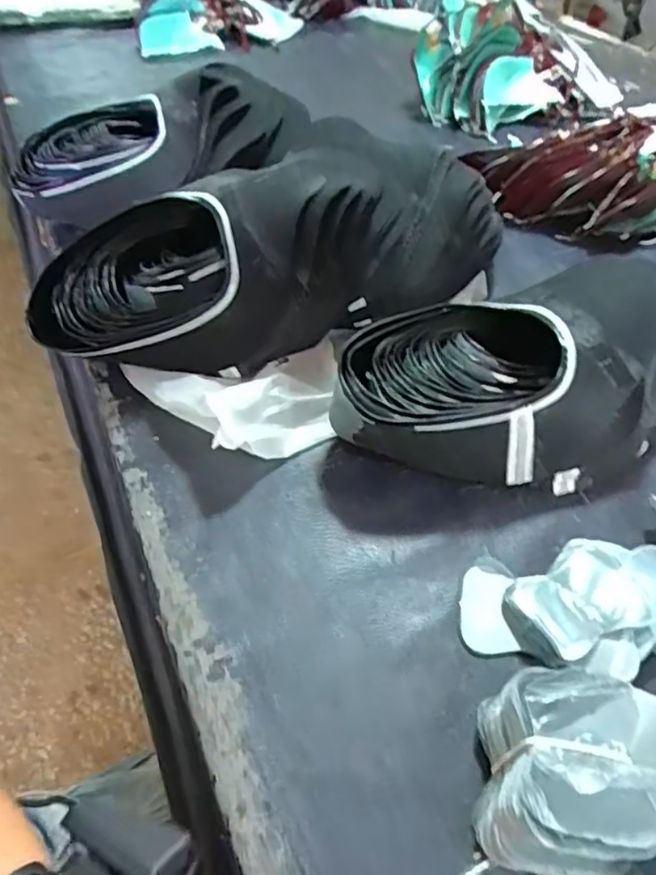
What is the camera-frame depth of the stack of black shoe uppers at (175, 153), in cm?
66.1
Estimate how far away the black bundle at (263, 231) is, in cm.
52.0
